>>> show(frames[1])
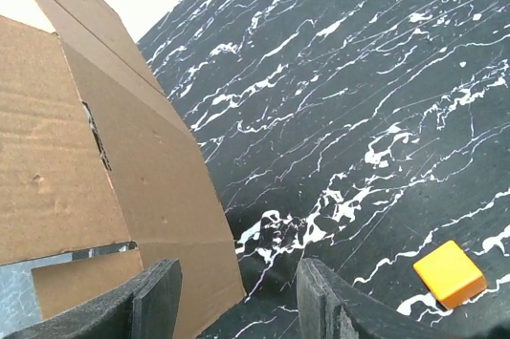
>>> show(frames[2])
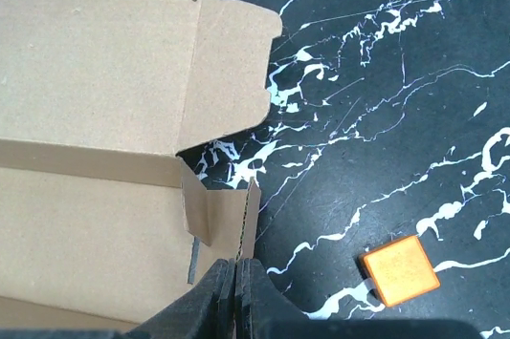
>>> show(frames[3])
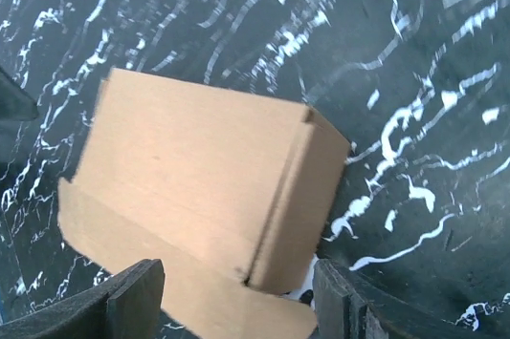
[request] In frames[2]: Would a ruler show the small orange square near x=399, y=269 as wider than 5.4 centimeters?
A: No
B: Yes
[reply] A: No
